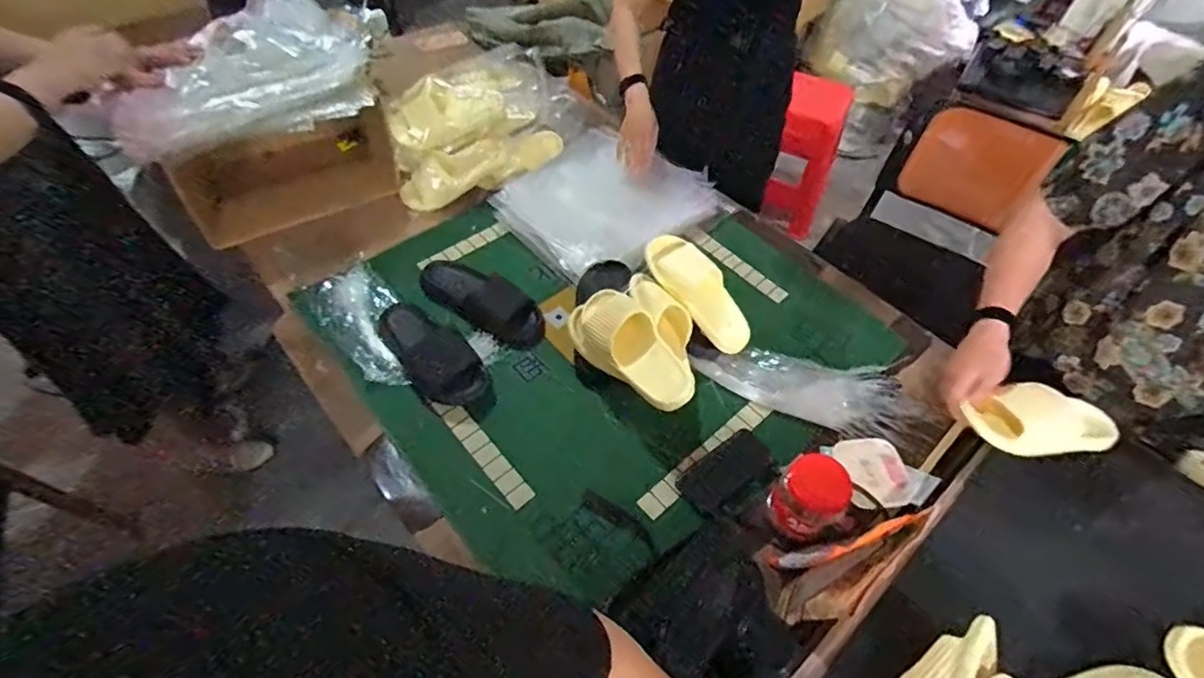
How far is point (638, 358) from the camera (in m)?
0.89
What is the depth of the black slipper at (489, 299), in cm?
109.9
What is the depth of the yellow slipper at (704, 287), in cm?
104.2
